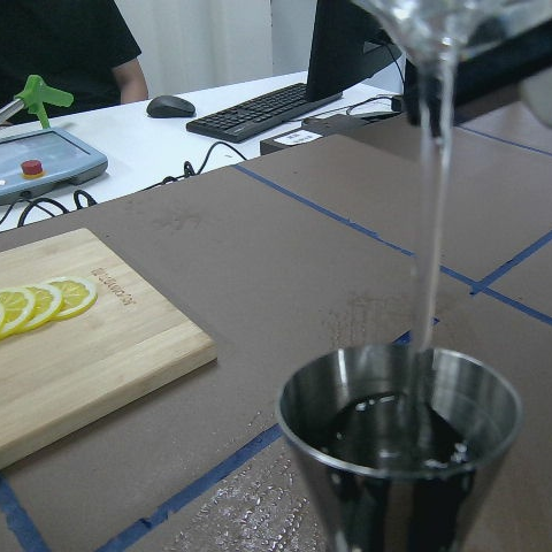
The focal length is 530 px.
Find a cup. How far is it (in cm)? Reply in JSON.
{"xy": [398, 480], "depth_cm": 8.9}
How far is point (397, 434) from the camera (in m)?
0.136
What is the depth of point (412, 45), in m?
0.095
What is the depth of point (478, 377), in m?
0.128
